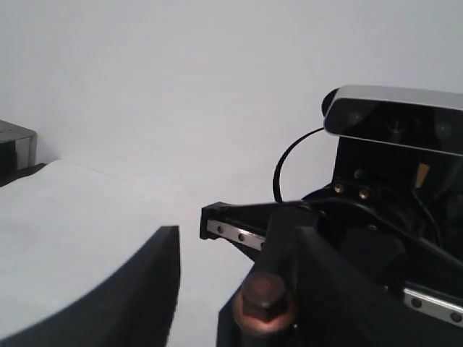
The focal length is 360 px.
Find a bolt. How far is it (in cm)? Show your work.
Pixel: (264, 288)
Opposite edges: (264, 272), (264, 321)
Apparent span = 321 - 272 = 49 px
Actual span ≈ 1.4 cm
Depth = focal length * actual span / apparent span = 360 * 1.4 / 49 = 10.3 cm
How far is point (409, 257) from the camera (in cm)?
15.7
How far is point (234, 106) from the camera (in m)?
0.667
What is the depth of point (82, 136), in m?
0.745
